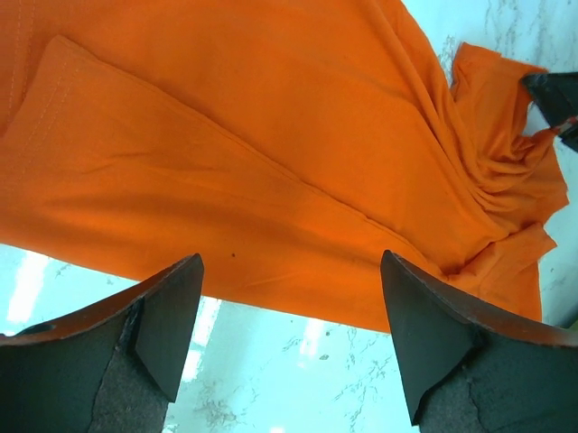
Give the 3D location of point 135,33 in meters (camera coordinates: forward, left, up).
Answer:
(0.229, 0.104, 0.121)

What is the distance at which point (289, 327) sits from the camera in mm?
324

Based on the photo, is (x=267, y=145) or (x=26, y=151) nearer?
(x=26, y=151)

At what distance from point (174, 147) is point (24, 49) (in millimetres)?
99

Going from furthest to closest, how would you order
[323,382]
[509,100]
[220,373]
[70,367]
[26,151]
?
[509,100] > [323,382] > [220,373] > [26,151] > [70,367]

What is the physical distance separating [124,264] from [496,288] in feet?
1.38

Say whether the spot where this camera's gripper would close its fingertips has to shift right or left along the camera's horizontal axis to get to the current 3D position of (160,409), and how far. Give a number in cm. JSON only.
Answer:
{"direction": "left", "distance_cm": 3.8}

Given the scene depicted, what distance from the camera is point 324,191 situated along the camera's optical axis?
1.021 ft

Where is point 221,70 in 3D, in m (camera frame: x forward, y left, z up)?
(0.256, 0.053, 0.107)

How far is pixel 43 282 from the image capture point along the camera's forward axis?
0.23 m

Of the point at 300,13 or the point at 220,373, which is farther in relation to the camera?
the point at 220,373

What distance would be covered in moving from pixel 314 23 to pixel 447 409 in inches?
11.11

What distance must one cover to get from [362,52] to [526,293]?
0.37 m

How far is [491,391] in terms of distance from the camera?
67mm

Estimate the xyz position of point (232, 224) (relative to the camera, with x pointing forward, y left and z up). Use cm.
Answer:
(28.0, 4.8, -0.5)

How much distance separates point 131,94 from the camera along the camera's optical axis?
233mm

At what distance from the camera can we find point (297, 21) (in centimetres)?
27.5

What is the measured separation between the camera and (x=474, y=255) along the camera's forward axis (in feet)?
1.36

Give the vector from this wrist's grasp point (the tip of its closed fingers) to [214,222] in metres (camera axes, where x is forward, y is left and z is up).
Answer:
(0.124, 0.060, 0.015)

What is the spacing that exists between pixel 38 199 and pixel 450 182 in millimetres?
364

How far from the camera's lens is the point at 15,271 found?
0.738ft

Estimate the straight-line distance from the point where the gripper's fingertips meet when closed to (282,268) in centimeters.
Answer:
15.8

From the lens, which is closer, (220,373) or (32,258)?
(32,258)

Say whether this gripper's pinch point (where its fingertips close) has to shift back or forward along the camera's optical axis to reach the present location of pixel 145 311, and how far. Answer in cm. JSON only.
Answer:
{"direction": "back", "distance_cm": 5.7}

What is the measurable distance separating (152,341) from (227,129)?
0.20 m

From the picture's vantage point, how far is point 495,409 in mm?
67

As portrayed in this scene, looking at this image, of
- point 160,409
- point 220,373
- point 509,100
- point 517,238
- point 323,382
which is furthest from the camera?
point 517,238
